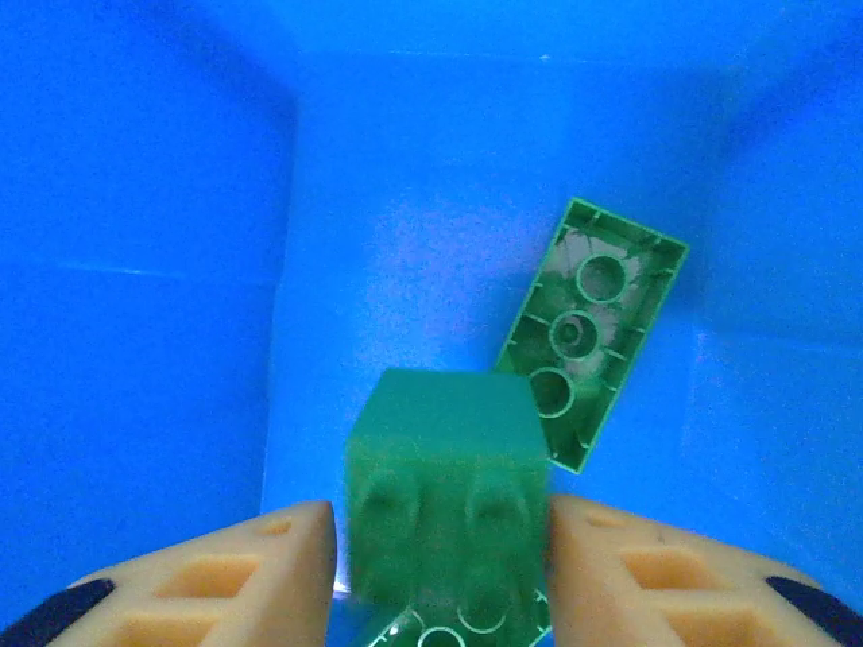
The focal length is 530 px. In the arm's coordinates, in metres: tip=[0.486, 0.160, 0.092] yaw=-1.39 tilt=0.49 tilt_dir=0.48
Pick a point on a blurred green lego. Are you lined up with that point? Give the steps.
Blurred green lego: at (448, 472)
Where the gripper would land: (439, 523)
Error right in the picture ≈ 0.004 m
Error up in the picture ≈ 0.013 m
Picture right, in the arm's axes = (cos(yaw), sin(yaw)) = (cos(-1.39), sin(-1.39)) = (0.180, -0.984)
Picture up, in the arm's axes = (-sin(yaw), cos(yaw)) = (0.984, 0.180)
Move = error right * picture right + error up * picture up = 0.004 * (0.180, -0.984) + 0.013 * (0.984, 0.180) = (0.014, -0.002) m
New position = tip + move = (0.486, 0.160) + (0.014, -0.002) = (0.500, 0.158) m
Length of the move = sqrt(0.014^2 + (-0.002)^2) = 0.014 m
Lined up (within 0.02 m)? 0.014 < 0.02, so yes
